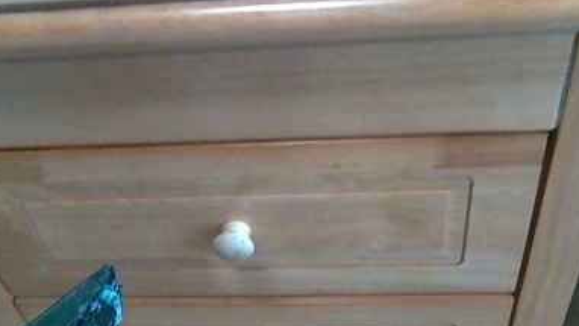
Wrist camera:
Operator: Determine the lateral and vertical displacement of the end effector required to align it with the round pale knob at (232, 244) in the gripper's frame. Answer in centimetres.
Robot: 5.4 cm to the left, 16.8 cm down
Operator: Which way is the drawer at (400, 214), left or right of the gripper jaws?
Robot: Right
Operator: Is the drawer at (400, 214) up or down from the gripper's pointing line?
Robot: Down
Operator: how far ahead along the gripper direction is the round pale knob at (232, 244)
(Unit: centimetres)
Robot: 21.3 cm
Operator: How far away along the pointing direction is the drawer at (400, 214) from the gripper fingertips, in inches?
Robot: 8.8 in
